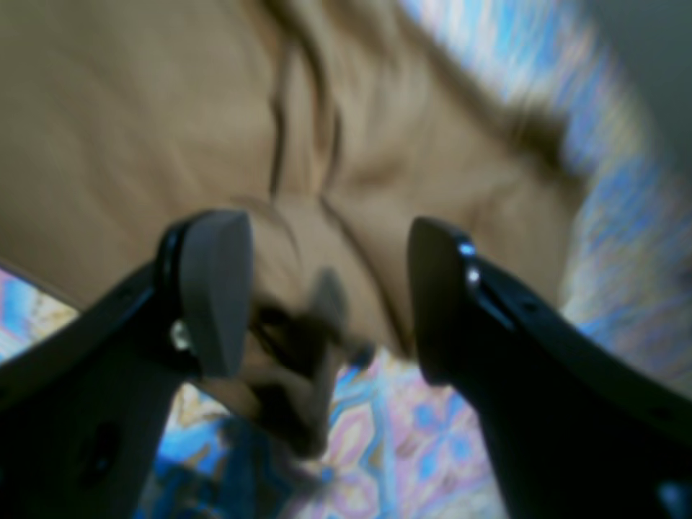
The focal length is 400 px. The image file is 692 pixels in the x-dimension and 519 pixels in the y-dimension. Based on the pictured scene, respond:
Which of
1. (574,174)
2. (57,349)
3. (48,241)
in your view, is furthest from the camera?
(574,174)

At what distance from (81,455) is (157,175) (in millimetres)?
157

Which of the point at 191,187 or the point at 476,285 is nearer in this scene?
the point at 476,285

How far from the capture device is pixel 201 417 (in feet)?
0.61

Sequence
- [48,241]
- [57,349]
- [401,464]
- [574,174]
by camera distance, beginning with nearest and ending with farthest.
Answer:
[57,349] < [48,241] < [401,464] < [574,174]

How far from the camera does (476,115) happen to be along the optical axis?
339 millimetres

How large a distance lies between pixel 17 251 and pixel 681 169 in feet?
2.39

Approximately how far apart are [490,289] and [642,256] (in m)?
0.53

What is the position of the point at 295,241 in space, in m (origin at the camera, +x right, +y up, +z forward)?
(-0.030, 0.010, 0.227)

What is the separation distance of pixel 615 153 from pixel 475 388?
20.43 inches

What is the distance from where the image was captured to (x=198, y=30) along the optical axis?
211 mm

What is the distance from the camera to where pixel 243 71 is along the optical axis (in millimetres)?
224

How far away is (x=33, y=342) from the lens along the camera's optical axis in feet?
0.51

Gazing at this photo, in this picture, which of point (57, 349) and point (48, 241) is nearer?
point (57, 349)

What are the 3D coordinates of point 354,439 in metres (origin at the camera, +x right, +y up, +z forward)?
(0.005, -0.106, 0.233)

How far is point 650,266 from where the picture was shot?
50.5 centimetres

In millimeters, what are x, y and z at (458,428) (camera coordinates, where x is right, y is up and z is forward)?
(79, -119, 283)

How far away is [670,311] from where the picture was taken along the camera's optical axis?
0.52m

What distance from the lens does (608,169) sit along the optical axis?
471 mm

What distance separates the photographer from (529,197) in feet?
1.19

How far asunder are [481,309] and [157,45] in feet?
0.69

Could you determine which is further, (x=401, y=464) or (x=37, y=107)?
(x=401, y=464)

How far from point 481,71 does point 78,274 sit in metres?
0.34
